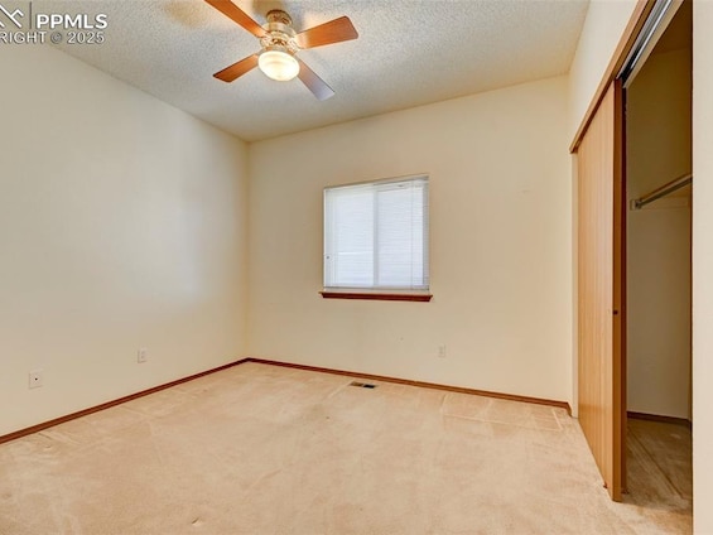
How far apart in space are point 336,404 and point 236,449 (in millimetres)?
897

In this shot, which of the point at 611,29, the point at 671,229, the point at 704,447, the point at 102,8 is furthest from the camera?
the point at 671,229

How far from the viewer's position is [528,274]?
2.80 meters

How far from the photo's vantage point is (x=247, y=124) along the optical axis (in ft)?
11.8

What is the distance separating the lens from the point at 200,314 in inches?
138

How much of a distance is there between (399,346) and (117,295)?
242cm

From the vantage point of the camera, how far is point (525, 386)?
2803 millimetres

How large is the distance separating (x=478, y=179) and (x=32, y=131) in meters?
3.24

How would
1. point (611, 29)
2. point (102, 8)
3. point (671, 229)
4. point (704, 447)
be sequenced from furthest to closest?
point (671, 229)
point (102, 8)
point (611, 29)
point (704, 447)

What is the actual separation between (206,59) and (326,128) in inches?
55.4

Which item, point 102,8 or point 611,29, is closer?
point 611,29

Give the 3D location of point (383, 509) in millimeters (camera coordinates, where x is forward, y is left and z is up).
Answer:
(1549, -117, -1076)

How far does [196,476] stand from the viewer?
1778 millimetres

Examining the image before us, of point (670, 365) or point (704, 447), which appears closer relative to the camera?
point (704, 447)

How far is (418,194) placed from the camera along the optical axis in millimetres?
3230

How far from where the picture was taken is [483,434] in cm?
224

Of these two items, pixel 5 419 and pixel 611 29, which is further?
pixel 5 419

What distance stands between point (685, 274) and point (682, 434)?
1.05 meters

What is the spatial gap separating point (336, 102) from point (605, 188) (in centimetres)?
228

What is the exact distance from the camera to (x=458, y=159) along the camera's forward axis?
9.99ft

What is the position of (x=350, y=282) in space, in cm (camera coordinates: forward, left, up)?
(359, 7, -15)

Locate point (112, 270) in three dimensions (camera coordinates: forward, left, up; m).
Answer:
(2.71, 1.91, -0.02)

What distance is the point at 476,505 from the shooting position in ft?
5.16
